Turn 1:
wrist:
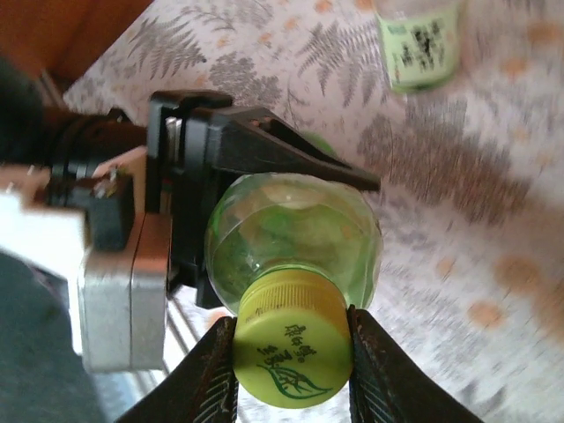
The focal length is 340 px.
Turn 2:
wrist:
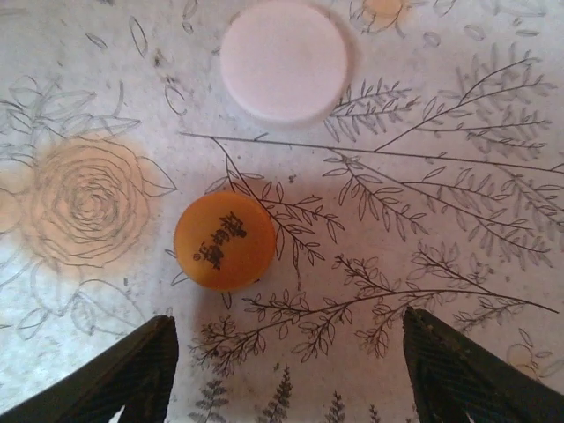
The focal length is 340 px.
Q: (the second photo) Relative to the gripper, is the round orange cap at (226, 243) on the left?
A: Yep.
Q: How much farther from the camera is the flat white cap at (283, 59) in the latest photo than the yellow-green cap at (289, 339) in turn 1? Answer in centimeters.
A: 2.5 centimeters.
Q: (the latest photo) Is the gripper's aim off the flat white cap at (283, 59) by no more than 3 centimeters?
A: Nope.
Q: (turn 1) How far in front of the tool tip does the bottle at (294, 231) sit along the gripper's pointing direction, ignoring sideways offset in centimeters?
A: 2.5 centimeters.
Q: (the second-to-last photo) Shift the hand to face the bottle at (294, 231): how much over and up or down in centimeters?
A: 0.2 centimeters right and 1.7 centimeters up.
